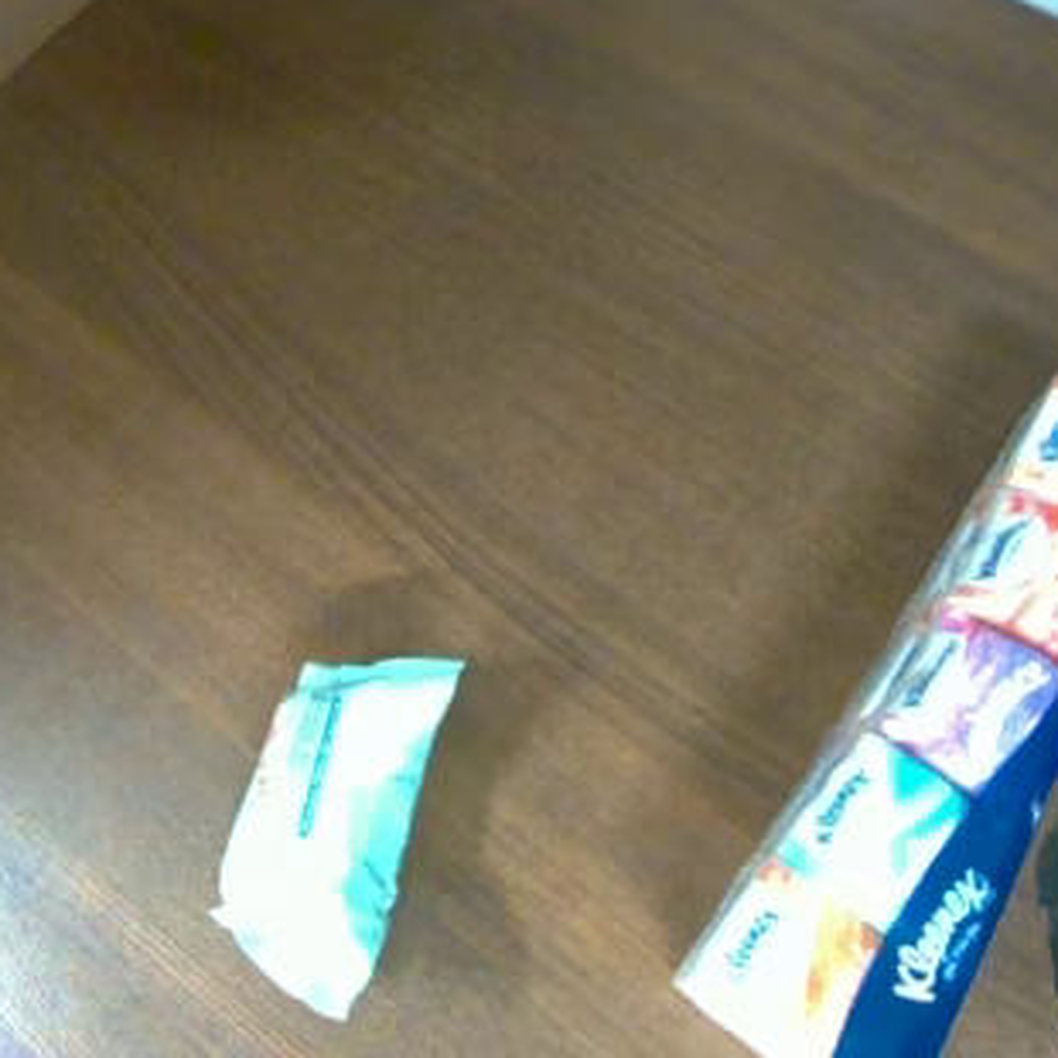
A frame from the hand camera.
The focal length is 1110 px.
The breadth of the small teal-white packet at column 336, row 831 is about 6 centimetres.
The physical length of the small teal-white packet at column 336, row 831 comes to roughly 11 centimetres.
